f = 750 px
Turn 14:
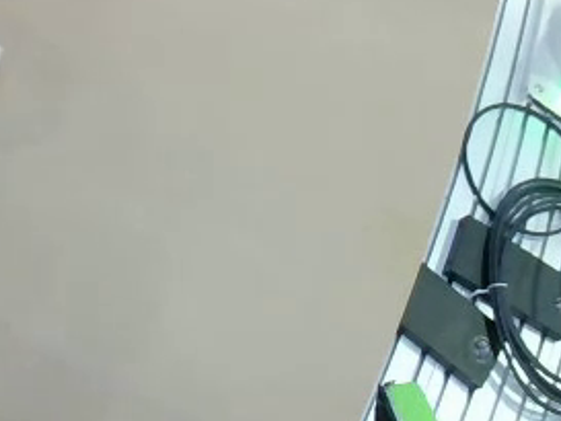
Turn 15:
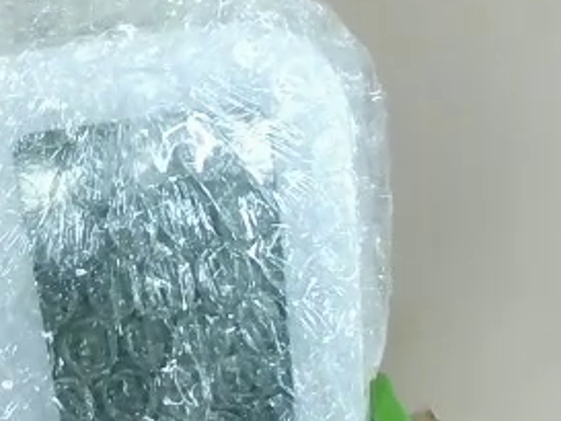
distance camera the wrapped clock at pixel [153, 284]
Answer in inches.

4.6

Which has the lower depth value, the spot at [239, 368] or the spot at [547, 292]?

spot at [239, 368]

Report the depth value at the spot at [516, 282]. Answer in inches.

7.6

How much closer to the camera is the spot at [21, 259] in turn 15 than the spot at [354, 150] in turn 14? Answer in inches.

16.0

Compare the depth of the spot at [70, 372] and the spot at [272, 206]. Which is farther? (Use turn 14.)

spot at [272, 206]

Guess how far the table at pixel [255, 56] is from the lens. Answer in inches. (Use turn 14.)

20.2

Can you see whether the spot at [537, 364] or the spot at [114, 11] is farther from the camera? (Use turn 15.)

spot at [537, 364]

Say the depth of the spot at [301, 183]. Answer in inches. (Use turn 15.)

4.7

